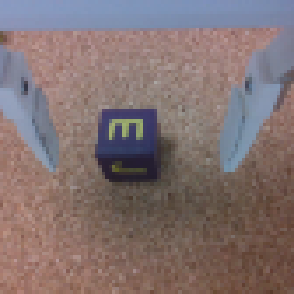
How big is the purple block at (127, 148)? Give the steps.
Real size ≈ 4.4 cm
Opposite edges: (127, 110), (127, 180)
Apparent size = 180 - 110 = 70 px
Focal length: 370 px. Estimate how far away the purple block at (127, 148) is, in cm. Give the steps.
Distance = focal length × real size / apparent size = 370 × 4.4 / 70 = 23.3 cm
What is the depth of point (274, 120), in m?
0.252
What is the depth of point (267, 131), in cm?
24.9
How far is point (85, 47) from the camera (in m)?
0.305
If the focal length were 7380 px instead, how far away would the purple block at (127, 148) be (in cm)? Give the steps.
Distance = focal length × real size / apparent size = 7380 × 4.4 / 70 = 463.9 cm
